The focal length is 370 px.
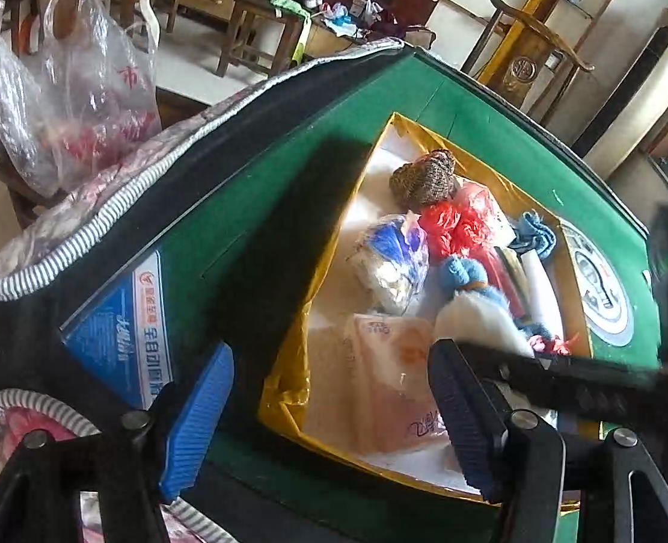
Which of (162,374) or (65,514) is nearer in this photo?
(65,514)

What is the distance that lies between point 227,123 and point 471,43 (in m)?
2.43

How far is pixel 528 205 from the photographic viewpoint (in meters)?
0.35

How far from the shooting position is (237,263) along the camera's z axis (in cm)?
21.7

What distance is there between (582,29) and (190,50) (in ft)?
7.88

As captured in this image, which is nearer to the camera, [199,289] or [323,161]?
[199,289]

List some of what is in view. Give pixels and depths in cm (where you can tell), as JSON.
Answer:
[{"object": "striped floral cover", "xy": [120, 180], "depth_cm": 20.0}, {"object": "clear plastic bag", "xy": [72, 96]}, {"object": "green table", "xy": [469, 108], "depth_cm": 58.6}, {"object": "yellow-rimmed tray", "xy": [288, 372], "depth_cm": 14.9}, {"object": "blue-and-white bag", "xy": [394, 255], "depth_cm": 22.1}, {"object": "round grey disc", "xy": [604, 288], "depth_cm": 40.8}]

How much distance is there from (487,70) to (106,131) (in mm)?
2320

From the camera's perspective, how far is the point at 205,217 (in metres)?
0.23

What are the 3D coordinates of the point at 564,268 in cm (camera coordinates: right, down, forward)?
(22.9, 0.0, 31.7)

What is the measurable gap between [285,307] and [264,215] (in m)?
0.07

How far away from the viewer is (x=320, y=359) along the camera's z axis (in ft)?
0.65

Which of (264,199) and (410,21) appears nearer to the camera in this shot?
(264,199)

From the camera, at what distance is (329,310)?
0.22 metres

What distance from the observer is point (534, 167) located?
0.55 m

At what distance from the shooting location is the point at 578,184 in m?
0.63

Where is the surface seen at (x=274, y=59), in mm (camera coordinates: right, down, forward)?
(-312, -1106, 1701)

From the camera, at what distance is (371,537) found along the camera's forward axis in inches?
5.78
